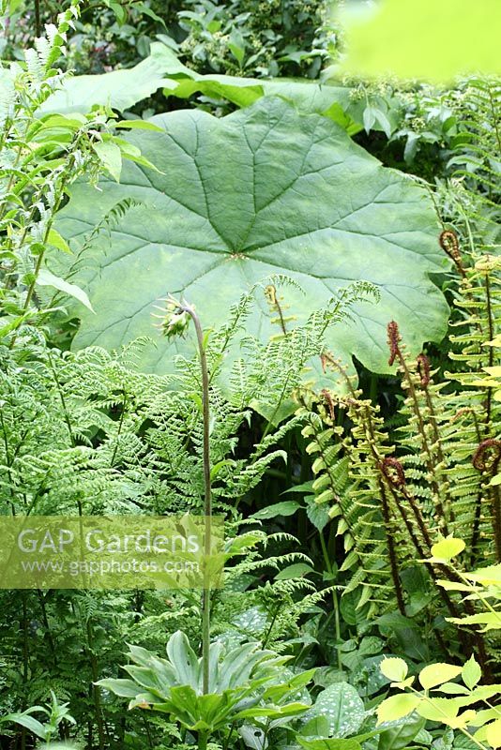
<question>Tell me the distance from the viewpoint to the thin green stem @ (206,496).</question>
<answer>around 5.6 ft</answer>
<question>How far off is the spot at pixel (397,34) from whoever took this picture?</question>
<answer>around 3.1 ft</answer>
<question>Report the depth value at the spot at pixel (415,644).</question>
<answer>around 7.5 ft</answer>
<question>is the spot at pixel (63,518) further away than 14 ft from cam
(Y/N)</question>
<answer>N</answer>
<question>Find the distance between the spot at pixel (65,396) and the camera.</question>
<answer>around 6.3 ft</answer>
